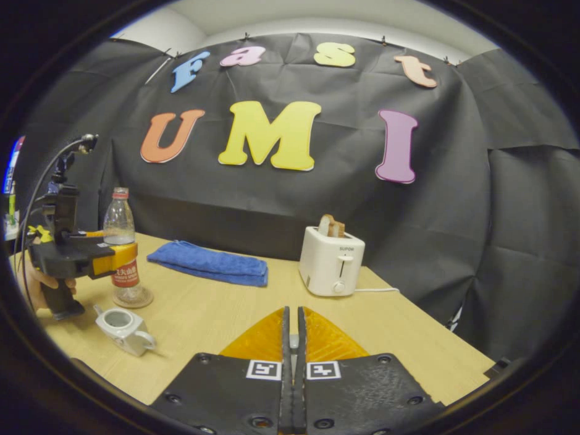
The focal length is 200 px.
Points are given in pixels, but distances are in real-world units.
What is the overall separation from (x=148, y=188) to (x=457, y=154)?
1194mm

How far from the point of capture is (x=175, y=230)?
27.25 inches

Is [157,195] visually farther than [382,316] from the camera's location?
Yes

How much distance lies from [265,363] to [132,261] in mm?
313

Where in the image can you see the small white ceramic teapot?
[124,327]

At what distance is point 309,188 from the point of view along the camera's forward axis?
630 millimetres

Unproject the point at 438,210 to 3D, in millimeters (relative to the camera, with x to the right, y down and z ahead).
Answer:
(485, -28, 520)

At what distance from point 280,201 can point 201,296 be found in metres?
0.410

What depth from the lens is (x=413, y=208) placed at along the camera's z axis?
0.555 meters

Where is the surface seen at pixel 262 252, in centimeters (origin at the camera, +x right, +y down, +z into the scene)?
(-9.9, 14.1, 69.5)

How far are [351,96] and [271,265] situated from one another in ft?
2.447

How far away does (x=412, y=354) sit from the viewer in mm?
203

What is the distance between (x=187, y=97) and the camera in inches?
26.23

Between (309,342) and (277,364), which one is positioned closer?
(277,364)

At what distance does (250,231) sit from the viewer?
676 millimetres

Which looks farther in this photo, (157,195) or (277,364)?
(157,195)

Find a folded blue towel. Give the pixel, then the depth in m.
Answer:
(209, 264), 0.504 m

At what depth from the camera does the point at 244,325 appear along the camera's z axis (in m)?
0.301

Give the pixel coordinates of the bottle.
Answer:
(120, 219)

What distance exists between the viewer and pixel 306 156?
627 mm
